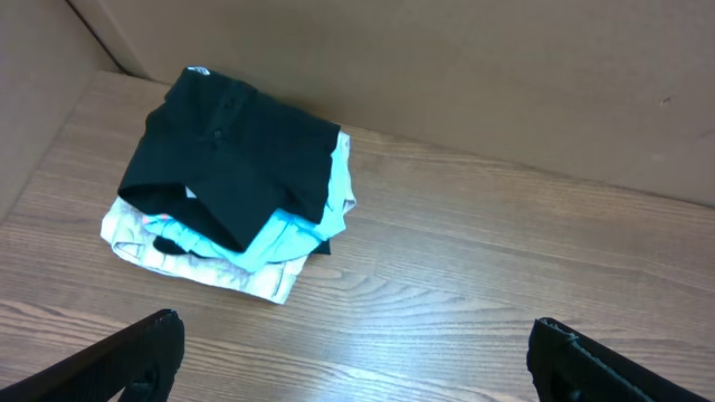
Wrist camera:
Along the approach axis, how far is the black garment seen at (231, 145) ahead of the jaws? (Unit: inches) -> 11.7
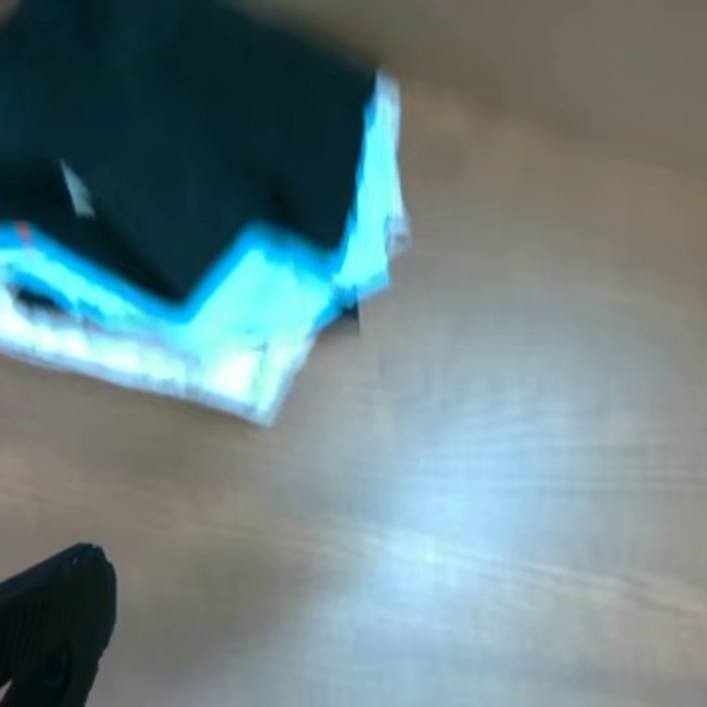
Along the approach axis, how far is the black garment seen at (195, 110) ahead of the jaws? (Unit: inches) -> 10.7
